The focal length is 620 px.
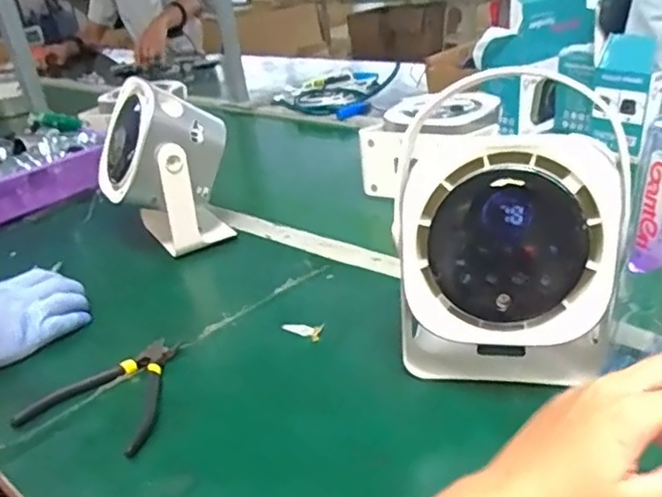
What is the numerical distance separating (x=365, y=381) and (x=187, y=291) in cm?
32.1

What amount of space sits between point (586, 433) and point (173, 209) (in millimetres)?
562

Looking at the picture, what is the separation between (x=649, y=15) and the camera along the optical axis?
85.8cm

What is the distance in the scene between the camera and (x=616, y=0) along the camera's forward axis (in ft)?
2.936

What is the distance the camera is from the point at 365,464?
43.1cm

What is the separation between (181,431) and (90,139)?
71.4 cm

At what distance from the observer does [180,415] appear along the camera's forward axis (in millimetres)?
489

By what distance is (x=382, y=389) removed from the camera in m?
0.500

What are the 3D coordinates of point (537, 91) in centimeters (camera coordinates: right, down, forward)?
(32.6, -23.9, 101.4)

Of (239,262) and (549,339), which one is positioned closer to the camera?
(549,339)

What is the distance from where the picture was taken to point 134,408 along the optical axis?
50.0 cm

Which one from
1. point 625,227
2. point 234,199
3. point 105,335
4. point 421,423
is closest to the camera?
point 625,227

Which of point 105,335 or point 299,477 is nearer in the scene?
point 299,477

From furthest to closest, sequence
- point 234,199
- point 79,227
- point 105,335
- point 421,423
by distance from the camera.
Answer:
point 234,199
point 79,227
point 105,335
point 421,423

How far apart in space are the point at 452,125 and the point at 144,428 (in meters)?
0.571

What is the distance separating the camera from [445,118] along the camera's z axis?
857 millimetres

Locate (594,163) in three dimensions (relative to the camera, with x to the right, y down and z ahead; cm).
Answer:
(17.0, -5.2, 40.8)

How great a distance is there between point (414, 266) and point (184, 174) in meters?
0.380

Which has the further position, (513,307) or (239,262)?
(239,262)

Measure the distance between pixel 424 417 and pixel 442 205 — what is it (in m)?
0.165

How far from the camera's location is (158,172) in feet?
2.362

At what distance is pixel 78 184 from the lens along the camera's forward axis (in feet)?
3.531

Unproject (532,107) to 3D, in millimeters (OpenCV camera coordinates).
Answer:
(319, -215, 1017)
